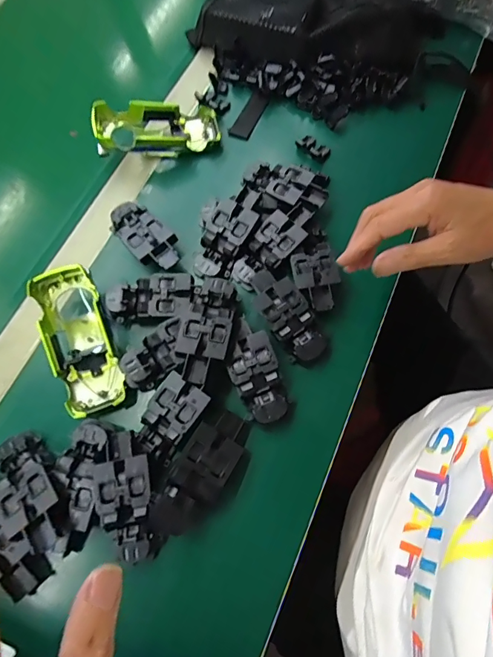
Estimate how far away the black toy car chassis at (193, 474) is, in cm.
34.6
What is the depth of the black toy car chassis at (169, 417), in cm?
36.3
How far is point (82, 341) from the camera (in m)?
0.369
